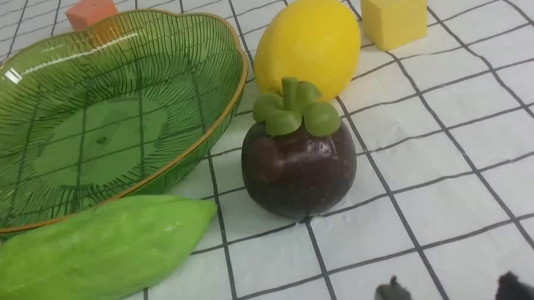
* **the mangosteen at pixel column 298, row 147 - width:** 0.060m
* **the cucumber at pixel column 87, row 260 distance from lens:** 0.265m
